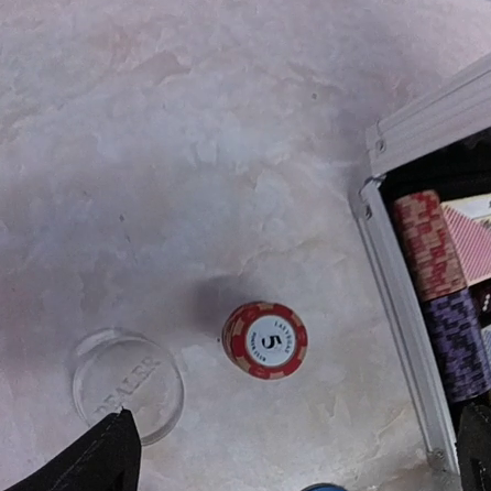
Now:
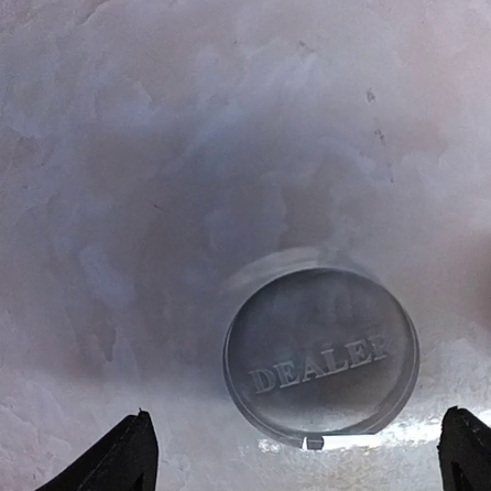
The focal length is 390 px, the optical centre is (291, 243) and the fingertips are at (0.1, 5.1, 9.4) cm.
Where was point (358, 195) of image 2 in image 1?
[119, 272]
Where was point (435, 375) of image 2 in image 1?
[186, 370]
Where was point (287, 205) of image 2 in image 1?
[83, 281]
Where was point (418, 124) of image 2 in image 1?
[148, 229]
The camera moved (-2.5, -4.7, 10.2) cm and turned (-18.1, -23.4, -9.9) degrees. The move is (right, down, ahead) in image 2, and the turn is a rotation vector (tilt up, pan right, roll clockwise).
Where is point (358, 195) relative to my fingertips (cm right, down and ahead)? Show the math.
Match in image 1: (119, 272)
Lens distortion: too large to triangulate
Depth by eye ≈ 12.0 cm
Right of the camera = (x − centre x) × depth ÷ focal length = (358 − 291) × 12.0 ÷ 390 = 2.1 cm
Down from the camera = (y − centre y) × depth ÷ focal length = (195 − 243) × 12.0 ÷ 390 = -1.5 cm
From the fingertips = (right, down, depth) − fingertips = (2.1, -1.5, 12.0) − (0.1, 5.1, 9.4) = (2.0, -6.6, 2.6) cm
If I closed now, would that point be between the fingertips? no
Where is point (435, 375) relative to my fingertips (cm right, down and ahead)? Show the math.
Match in image 1: (186, 370)
Lens distortion: large, but it mostly cancels out here
Without the rotation = (186, 370) rotated by (18.1, 23.4, 9.9) degrees = (341, 235)
Disparity in y = 235 − 375 = -140 px
Pixels from centre = 235 − 243 = -8 px
Depth = (focal length × move down − pixels from centre × move ahead) ÷ disparity = (390 × (-4.7) − (-8) × 10.2) ÷ (-140) = (-1833 − (-81.6)) ÷ (-140) = -1751.4 ÷ (-140) = 12.5 cm
Right of the camera ≈ 5.0 cm
Down from the camera ≈ 4.6 cm
From the fingertips = (right, down, depth) − fingertips = (5.0, 4.6, 12.5) − (0.1, 5.1, 9.4) = (4.9, -0.5, 3.1) cm
If I closed now, would that point be between the fingertips? no
